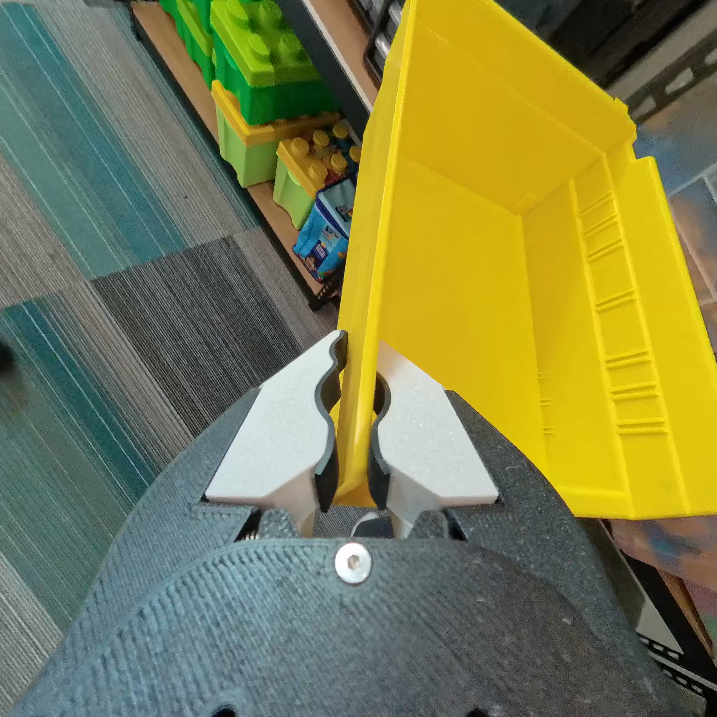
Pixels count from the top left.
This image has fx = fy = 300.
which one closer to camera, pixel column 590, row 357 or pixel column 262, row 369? Pixel column 590, row 357.
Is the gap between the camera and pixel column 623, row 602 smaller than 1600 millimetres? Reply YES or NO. YES.
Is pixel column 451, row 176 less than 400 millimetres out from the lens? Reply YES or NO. YES.
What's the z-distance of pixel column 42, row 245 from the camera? 870 millimetres.
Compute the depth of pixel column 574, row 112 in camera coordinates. 229 millimetres.
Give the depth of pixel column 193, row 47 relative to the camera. 1042 millimetres.
